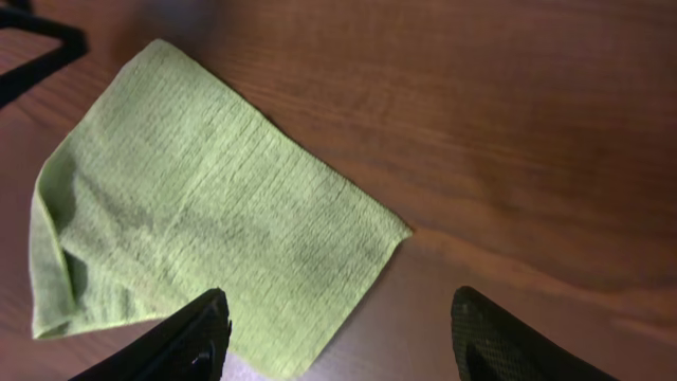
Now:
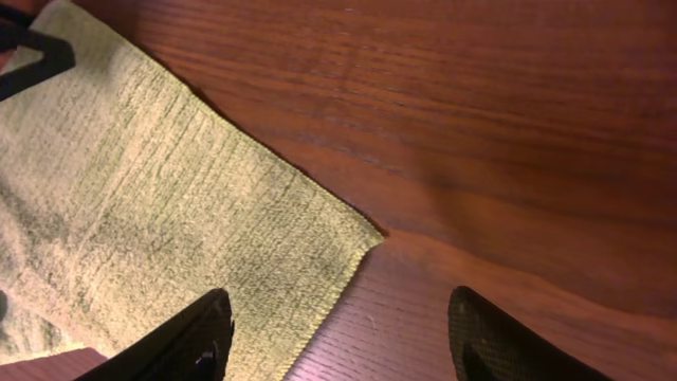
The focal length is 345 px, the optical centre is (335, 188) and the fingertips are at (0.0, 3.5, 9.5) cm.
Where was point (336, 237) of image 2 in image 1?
[376, 231]
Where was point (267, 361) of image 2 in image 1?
[323, 321]
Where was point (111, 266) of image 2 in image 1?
[193, 248]
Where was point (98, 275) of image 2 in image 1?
[182, 255]
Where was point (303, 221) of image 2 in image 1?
[350, 218]
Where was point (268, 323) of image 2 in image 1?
[325, 291]
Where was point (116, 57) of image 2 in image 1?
[202, 87]
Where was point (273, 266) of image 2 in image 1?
[328, 250]
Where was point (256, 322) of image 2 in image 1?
[316, 290]
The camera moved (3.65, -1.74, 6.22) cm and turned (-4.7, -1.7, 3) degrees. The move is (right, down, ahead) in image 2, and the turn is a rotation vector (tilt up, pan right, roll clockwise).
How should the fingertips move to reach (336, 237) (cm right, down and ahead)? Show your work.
In image 1: (376, 231)
Lens distortion: small
With the camera's turn undone = (376, 231) rotated by (4.7, 1.7, -3) degrees = (388, 200)
Shift in x = 388 − 336 = 52 px
Pixels from centre = 388 − 335 = 53 px
Depth = (focal length × move right − pixels from centre × move ahead) ÷ shift = (345 × 3.65 − 53 × 6.22) ÷ 52 = (1259.25 − 329.66) ÷ 52 = 929.59 ÷ 52 = 17.9 cm
Right of the camera = (x − centre x) × depth ÷ focal length = (336 − 335) × 17.9 ÷ 345 = 0.1 cm
Down from the camera = (y − centre y) × depth ÷ focal length = (237 − 188) × 17.9 ÷ 345 = 2.5 cm
From the fingertips = (right, down, depth) − fingertips = (0.1, 2.5, 17.9) − (0.0, 3.5, 9.5) = (0.1, -1.0, 8.4) cm
Between the fingers? no
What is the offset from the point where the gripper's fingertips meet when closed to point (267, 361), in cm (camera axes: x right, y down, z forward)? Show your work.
In image 1: (323, 321)
Lens distortion: small
With the camera's turn undone = (323, 321) rotated by (4.7, 1.7, -3) degrees = (339, 290)
Shift in x = 339 − 267 = 72 px
Pixels from centre = 339 − 335 = 4 px
Depth = (focal length × move right − pixels from centre × move ahead) ÷ shift = (345 × 3.65 − 4 × 6.22) ÷ 72 = (1259.25 − 24.88) ÷ 72 = 1234.37 ÷ 72 = 17.1 cm
Right of the camera = (x − centre x) × depth ÷ focal length = (267 − 335) × 17.1 ÷ 345 = -3.4 cm
Down from the camera = (y − centre y) × depth ÷ focal length = (361 − 188) × 17.1 ÷ 345 = 8.6 cm
From the fingertips = (right, down, depth) − fingertips = (-3.4, 8.6, 17.1) − (0.0, 3.5, 9.5) = (-3.4, 5.1, 7.6) cm
Between the fingers? no
